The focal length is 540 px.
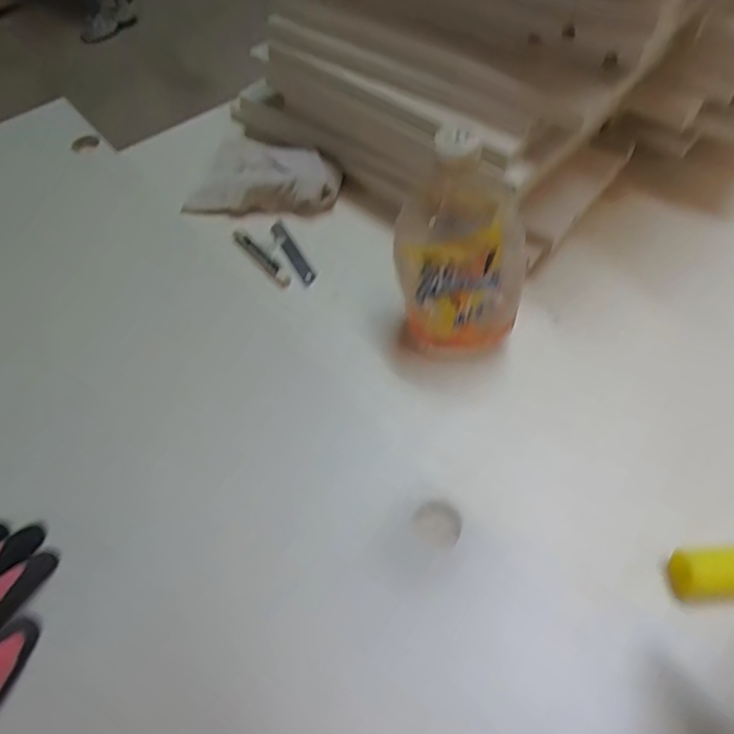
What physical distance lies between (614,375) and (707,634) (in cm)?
21.2

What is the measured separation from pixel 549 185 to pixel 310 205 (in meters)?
0.24

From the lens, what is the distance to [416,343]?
488 mm

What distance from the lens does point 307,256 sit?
567 millimetres

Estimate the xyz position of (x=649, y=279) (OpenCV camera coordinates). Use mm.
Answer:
(294, -91, 565)

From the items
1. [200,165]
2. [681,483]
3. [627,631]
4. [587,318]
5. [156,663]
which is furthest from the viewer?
[200,165]

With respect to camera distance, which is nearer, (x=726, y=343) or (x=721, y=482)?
(x=721, y=482)

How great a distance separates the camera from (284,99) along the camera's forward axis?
62.4 cm

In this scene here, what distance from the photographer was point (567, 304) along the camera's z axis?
52.0cm

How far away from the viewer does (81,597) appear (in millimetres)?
404

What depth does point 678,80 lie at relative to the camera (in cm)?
50.0

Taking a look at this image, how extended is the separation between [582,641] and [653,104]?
0.47 m

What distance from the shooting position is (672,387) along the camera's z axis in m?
0.49

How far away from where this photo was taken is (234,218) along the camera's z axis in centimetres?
59.8

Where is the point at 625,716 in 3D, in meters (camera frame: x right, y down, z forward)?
(0.162, 0.220, 0.342)

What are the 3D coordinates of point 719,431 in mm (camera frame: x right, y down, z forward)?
(298, 54, 460)

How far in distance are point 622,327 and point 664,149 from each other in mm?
212

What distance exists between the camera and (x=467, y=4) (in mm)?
499

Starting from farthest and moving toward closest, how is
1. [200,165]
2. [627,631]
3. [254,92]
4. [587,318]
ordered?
[200,165]
[254,92]
[587,318]
[627,631]

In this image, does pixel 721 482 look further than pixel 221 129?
No

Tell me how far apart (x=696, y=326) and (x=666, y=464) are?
0.623 ft

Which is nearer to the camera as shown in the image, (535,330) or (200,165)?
(535,330)

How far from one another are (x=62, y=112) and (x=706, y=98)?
740 mm
